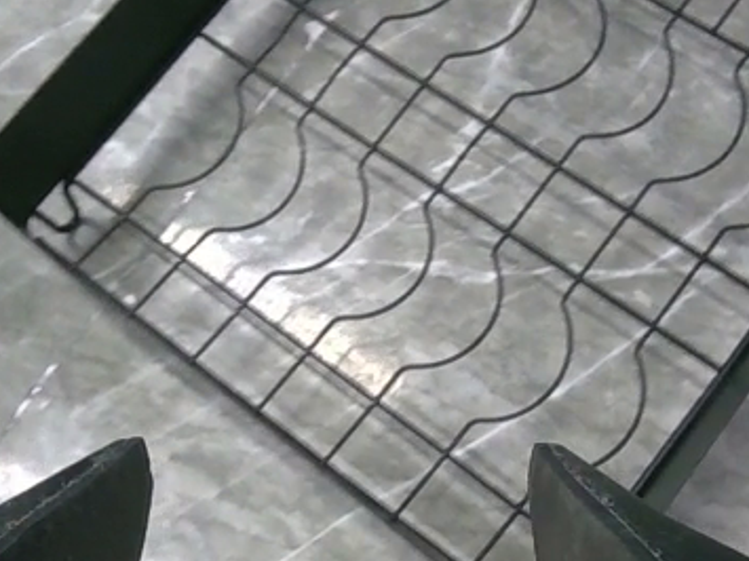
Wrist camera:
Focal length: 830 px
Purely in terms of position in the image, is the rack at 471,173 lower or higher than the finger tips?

higher

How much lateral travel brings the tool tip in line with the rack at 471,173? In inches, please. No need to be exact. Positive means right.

2

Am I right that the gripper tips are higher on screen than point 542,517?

yes

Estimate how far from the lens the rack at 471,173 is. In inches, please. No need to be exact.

15

